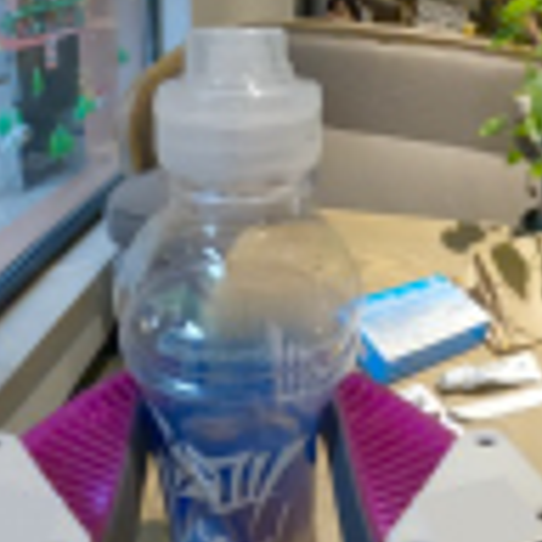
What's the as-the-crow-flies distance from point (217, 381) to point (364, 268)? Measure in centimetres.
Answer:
37.9 cm
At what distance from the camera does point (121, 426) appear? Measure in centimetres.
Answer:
11.0 cm
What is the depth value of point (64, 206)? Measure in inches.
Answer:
49.0 in
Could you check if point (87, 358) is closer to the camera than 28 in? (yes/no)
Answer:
No
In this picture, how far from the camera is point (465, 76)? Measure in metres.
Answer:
1.281 m
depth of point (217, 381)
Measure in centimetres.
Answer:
9.7 cm
